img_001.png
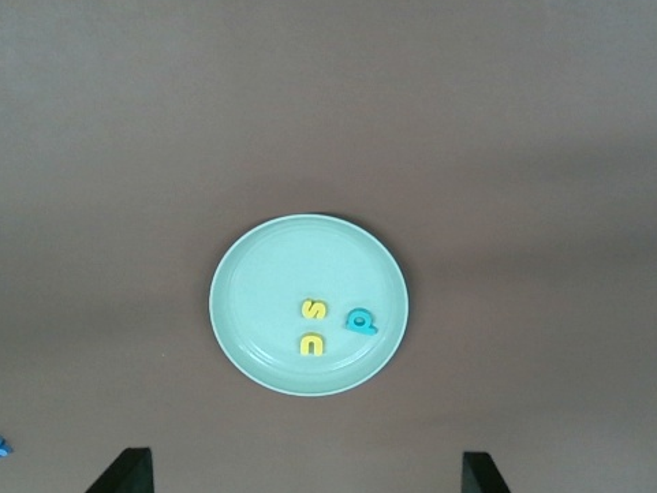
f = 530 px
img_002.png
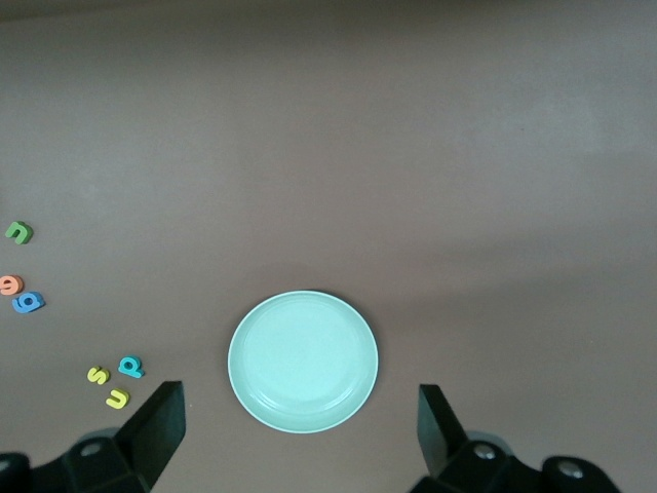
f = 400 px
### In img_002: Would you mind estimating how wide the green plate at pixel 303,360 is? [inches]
Somewhere near 7.8 in.

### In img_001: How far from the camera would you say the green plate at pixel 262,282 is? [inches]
21.2 in or so.

